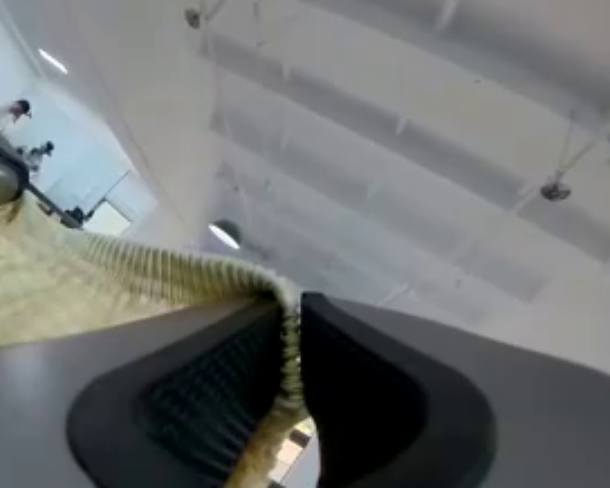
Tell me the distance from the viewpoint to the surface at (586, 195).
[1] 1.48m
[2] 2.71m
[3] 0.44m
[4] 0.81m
[2] 2.71m
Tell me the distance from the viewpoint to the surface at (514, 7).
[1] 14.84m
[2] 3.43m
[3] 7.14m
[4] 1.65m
[4] 1.65m
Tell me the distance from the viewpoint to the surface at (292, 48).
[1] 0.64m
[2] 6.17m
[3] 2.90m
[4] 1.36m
[3] 2.90m
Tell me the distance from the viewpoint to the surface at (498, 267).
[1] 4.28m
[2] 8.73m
[1] 4.28m
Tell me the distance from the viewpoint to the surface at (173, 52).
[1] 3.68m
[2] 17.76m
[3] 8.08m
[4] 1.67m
[1] 3.68m
